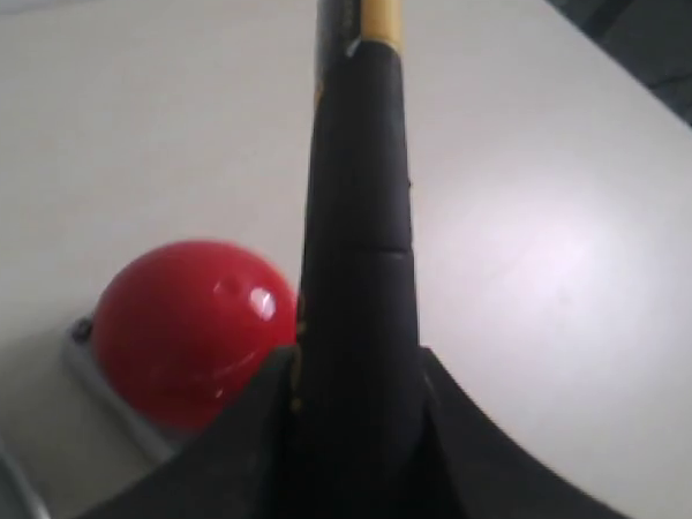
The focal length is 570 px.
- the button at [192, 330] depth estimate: 21.7 centimeters
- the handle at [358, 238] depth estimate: 8.8 centimeters
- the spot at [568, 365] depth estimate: 38.3 centimeters
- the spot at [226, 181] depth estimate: 35.1 centimeters
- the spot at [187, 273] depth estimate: 22.9 centimeters
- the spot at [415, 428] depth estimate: 8.3 centimeters
